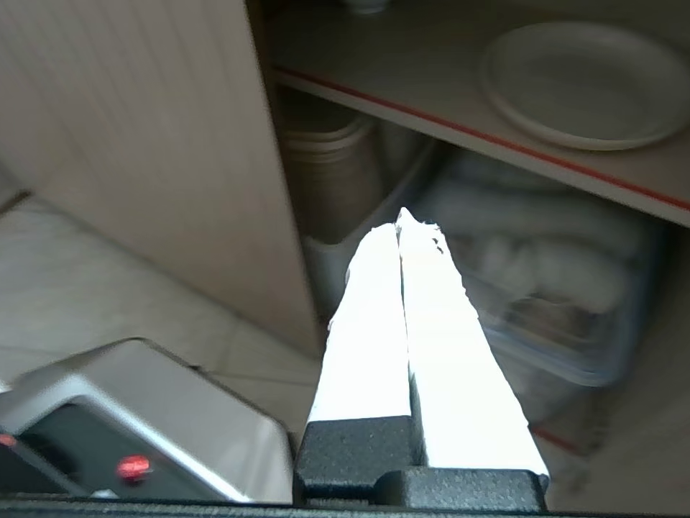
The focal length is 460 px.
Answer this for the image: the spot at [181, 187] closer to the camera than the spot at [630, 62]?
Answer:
No.
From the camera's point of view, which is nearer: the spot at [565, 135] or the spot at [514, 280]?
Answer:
The spot at [565, 135].
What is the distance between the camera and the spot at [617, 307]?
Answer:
0.556 m.
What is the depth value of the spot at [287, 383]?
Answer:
0.813 m.
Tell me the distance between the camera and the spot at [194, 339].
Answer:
0.875 m.
